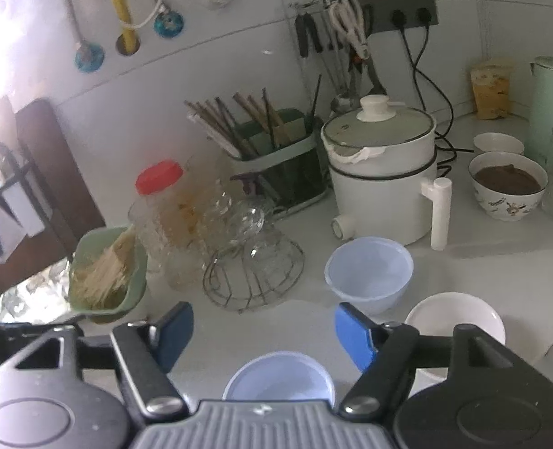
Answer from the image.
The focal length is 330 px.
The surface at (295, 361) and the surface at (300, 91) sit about 51.3 cm from each other.
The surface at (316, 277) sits 49.0 cm from the camera.
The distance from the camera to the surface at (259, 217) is 40.8 cm.
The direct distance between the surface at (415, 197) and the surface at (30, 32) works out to 70.3 cm.
